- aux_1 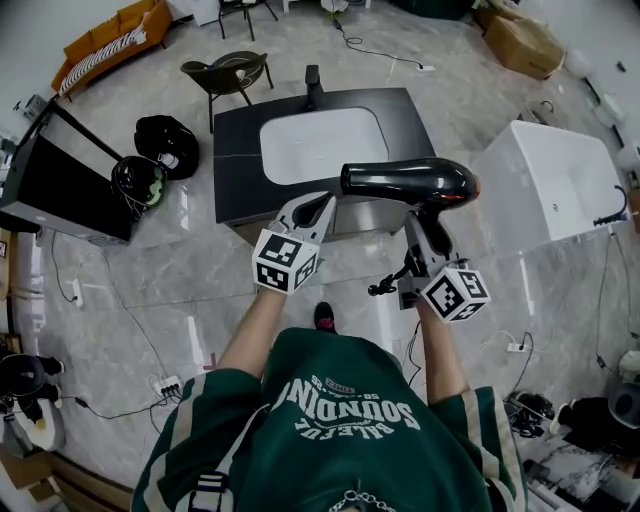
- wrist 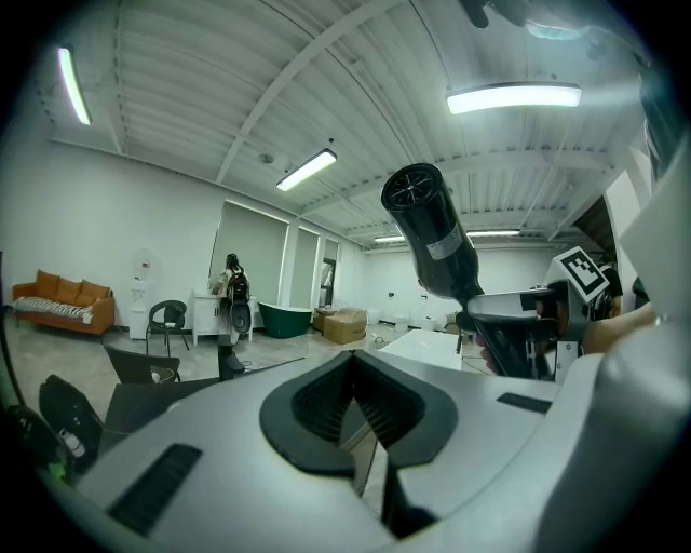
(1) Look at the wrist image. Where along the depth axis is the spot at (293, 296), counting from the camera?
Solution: 12.6 feet
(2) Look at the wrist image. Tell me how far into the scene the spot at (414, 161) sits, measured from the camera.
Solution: 6.0 feet
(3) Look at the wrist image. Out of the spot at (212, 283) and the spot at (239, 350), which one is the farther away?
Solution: The spot at (212, 283)
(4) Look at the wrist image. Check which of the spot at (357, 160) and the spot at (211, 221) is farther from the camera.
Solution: The spot at (211, 221)
